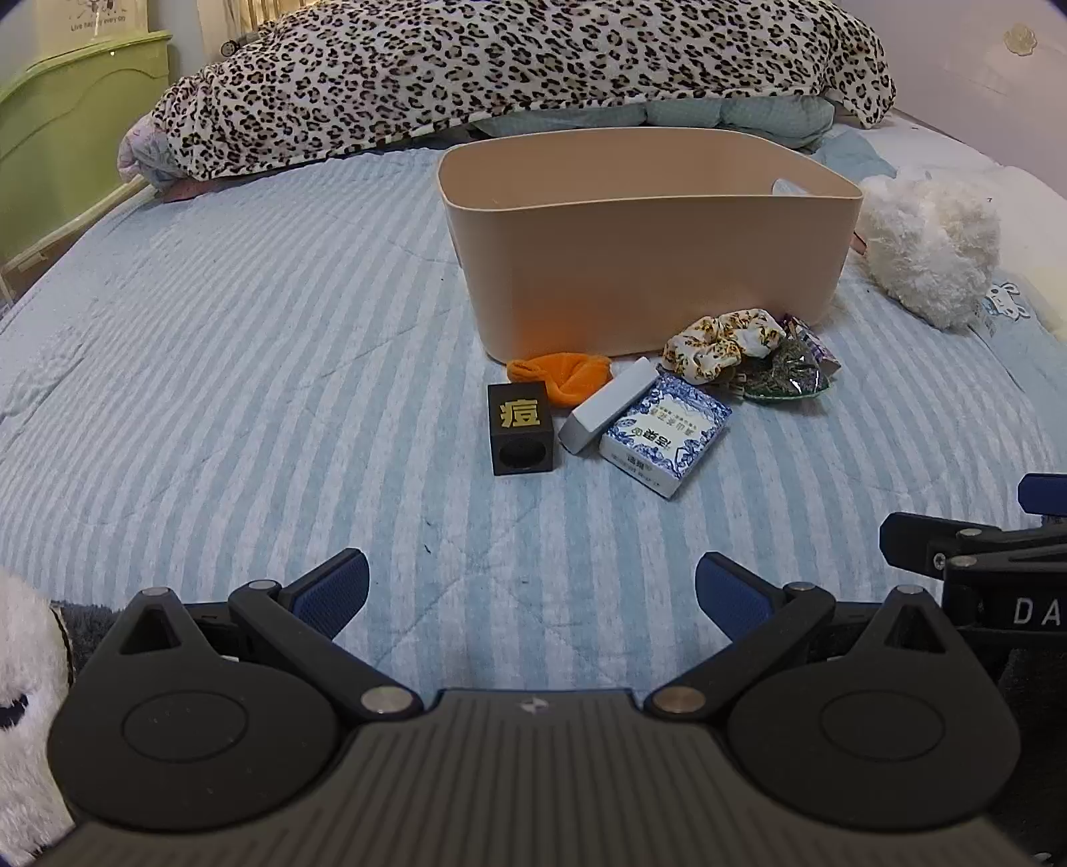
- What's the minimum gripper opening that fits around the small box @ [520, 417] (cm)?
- approximately 3.1 cm
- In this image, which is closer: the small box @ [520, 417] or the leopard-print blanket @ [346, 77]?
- the small box
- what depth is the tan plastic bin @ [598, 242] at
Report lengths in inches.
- approximately 10.0 in
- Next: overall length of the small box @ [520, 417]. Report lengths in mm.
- approximately 48 mm
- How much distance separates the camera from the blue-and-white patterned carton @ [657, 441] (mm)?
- approximately 247 mm
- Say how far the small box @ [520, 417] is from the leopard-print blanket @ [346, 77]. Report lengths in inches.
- approximately 30.4 in
